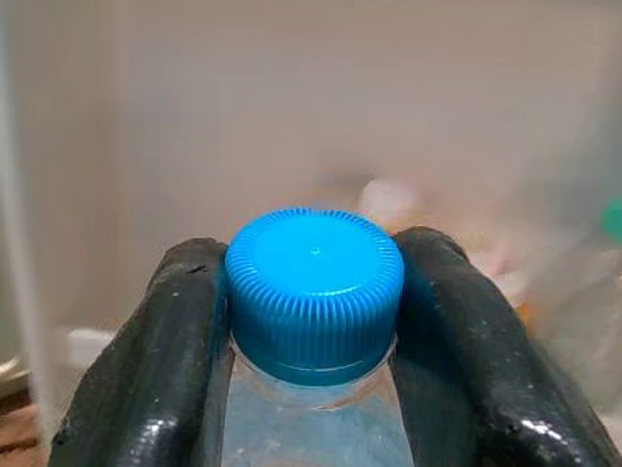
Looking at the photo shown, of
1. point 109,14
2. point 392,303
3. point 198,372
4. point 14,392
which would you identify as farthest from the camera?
point 14,392

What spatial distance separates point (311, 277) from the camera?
8.3 centimetres

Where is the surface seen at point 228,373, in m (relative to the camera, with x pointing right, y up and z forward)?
(-0.013, -0.022, 0.083)

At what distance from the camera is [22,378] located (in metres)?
0.460

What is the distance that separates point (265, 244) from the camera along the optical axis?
9.1 cm

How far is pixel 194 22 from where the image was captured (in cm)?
25.6

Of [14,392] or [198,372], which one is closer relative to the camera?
[198,372]

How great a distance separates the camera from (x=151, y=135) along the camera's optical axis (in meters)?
0.296

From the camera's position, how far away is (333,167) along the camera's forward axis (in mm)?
307

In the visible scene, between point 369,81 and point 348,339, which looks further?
point 369,81

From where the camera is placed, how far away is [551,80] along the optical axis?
0.271 metres

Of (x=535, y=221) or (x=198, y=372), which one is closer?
(x=198, y=372)

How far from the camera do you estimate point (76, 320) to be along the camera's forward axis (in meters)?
0.293

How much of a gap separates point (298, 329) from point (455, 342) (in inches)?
0.88

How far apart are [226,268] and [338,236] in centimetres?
2.0

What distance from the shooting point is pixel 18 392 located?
0.471m

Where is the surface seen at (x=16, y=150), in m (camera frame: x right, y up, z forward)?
(-0.129, 0.037, 0.225)

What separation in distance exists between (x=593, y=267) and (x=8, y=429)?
1.546ft

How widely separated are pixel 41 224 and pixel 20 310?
51 mm

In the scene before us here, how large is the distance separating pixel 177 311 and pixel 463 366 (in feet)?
0.120

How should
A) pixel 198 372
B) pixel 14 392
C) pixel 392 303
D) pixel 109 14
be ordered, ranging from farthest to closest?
1. pixel 14 392
2. pixel 109 14
3. pixel 392 303
4. pixel 198 372

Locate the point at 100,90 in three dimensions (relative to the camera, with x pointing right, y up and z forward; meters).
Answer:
(-0.107, 0.073, 0.265)

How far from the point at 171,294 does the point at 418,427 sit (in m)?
0.041
